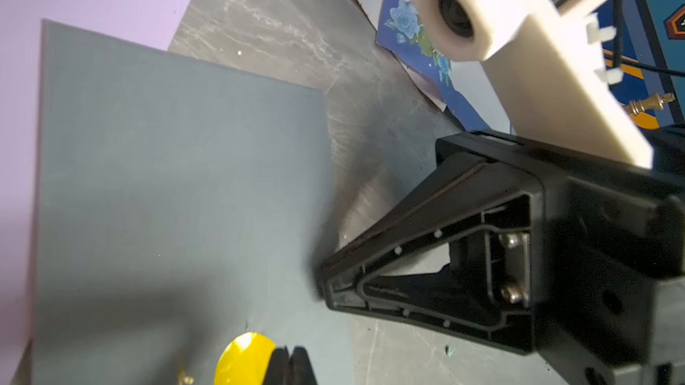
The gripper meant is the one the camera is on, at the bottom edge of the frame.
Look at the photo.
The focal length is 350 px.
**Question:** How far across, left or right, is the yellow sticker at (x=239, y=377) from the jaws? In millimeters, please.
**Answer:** 17 millimeters to the left.

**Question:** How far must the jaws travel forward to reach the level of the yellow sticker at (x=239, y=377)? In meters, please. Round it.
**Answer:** About 0.01 meters.

